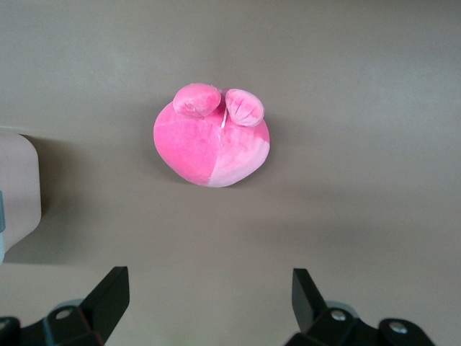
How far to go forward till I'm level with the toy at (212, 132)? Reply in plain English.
Only counting the approach direction, the toy at (212, 132) is forward of the fingertip plane by 222 millimeters.
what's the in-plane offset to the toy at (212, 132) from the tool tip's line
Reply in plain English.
In the plane perpendicular to the gripper's axis, the tool must move to align with the toy at (212, 132) by 14 millimeters to the left and 90 millimeters up.
